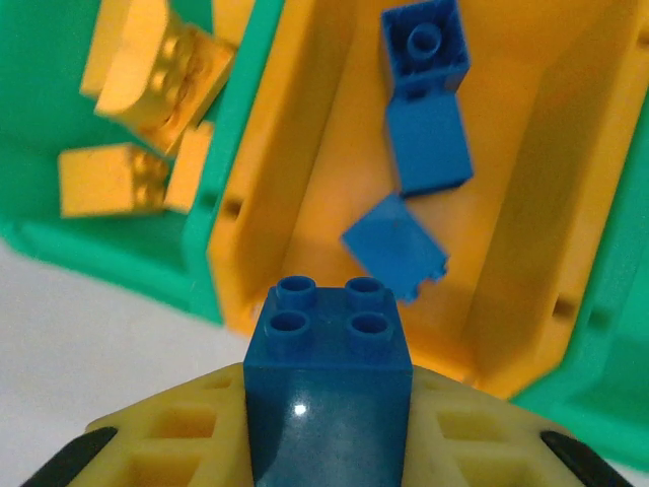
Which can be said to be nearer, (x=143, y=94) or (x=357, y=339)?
(x=357, y=339)

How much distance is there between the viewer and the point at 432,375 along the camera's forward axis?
3.33 inches

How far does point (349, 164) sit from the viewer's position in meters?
0.208

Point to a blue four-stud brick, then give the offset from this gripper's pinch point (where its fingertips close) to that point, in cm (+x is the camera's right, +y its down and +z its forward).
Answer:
(328,365), offset (0.0, -1.1, -2.1)

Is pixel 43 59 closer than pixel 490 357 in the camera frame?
No

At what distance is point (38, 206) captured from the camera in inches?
7.68

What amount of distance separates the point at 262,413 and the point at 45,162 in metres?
0.186

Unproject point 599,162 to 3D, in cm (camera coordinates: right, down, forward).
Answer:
(8.7, -2.5, 12.3)

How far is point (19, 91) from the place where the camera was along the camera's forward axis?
17.2 cm

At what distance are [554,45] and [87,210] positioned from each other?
232 mm

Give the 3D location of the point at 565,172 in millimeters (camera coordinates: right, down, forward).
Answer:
(86, -25, 140)

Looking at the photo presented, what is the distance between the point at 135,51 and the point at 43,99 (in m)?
0.050

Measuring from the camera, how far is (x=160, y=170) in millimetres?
210

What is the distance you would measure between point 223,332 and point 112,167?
102 millimetres

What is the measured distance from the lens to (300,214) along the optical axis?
210 mm

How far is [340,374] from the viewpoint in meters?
0.072

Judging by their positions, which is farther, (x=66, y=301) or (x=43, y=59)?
(x=66, y=301)

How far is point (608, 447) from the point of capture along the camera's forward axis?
15.9cm
